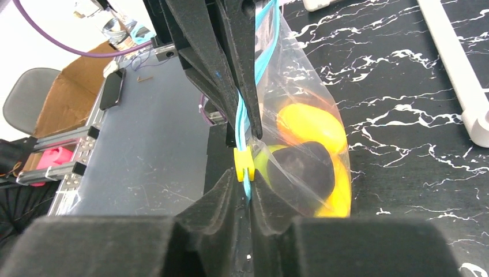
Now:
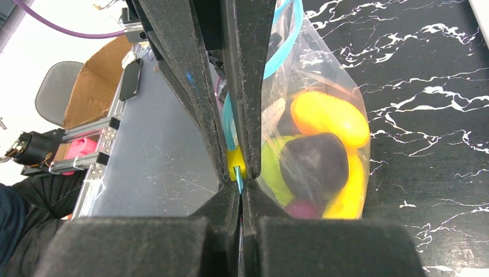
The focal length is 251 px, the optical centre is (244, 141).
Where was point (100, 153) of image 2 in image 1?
[77, 163]
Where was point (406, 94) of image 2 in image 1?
[380, 111]
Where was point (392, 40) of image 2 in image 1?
[366, 61]
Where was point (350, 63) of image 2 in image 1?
[330, 81]
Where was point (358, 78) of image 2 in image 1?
[337, 95]
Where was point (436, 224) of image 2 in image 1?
hidden
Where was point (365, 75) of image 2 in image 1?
[343, 92]
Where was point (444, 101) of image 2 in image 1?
[413, 118]
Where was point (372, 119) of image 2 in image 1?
[350, 132]
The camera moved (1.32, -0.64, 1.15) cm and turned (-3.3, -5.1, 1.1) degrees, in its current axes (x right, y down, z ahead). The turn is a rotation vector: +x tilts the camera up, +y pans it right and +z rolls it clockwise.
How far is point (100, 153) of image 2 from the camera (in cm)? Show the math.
Match in image 1: (77, 163)
Lens distortion: small
Corrected for the turn = (77, 163) rotated by (3.3, 5.1, -1.1) degrees = (108, 151)
Disparity in x = 108 - 100 = 8 px, too small to triangulate
Depth by eye ≈ 67.1 cm
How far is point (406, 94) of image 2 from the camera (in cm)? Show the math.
Match in image 1: (380, 111)
Lens distortion: small
Corrected for the turn = (380, 111) rotated by (3.3, 5.1, -1.1) degrees = (411, 91)
Disparity in x = 411 - 406 = 5 px, too small to triangulate
Depth by eye ≈ 34.6 cm
